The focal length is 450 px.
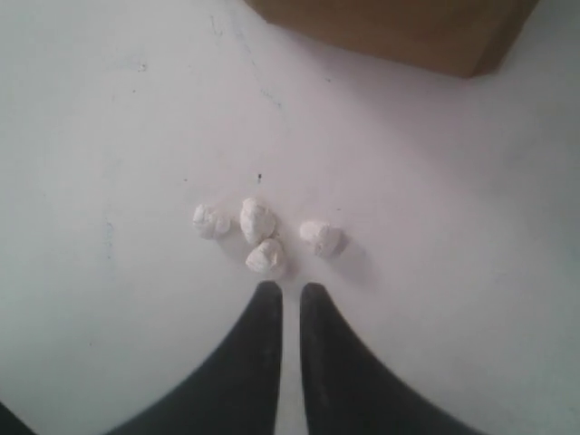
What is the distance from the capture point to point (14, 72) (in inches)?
10.80

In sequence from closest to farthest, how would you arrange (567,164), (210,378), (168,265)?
(210,378) → (567,164) → (168,265)

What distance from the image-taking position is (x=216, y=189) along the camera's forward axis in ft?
0.846

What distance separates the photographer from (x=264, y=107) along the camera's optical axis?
253mm

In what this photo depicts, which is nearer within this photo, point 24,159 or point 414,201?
point 414,201

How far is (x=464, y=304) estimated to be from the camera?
0.783 feet

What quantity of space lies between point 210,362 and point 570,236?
218mm

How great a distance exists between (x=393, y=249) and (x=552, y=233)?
0.261ft

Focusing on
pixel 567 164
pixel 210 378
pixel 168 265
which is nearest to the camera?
pixel 210 378

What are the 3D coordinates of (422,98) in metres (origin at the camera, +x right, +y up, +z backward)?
(0.072, 0.054, -0.240)

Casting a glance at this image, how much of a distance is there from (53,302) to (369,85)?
22.8cm

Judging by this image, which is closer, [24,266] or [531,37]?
[531,37]

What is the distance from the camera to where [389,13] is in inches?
7.50

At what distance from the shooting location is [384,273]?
0.802 feet

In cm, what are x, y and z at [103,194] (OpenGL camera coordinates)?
(-11.1, 0.2, -26.8)

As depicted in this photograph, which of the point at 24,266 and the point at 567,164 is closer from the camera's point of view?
the point at 567,164

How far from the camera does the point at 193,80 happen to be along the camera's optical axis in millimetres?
258

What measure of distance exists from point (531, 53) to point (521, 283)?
119 millimetres

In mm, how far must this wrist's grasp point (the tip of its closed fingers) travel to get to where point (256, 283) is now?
138

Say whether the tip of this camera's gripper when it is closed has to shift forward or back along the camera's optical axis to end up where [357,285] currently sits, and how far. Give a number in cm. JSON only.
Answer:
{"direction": "forward", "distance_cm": 12.7}

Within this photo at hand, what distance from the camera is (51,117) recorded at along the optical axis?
0.890 ft

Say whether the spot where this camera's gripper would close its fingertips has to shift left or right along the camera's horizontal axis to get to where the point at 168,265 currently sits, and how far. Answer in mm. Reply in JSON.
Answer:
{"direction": "left", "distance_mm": 71}

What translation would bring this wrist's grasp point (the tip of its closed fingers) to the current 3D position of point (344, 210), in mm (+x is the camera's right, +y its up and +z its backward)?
(32, 25, -127)

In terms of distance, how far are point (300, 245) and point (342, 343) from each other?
0.541 feet

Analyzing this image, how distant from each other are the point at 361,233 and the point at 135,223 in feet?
0.434

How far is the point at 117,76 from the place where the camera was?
265mm

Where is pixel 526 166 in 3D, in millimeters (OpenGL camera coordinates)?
(123, 17, -233)
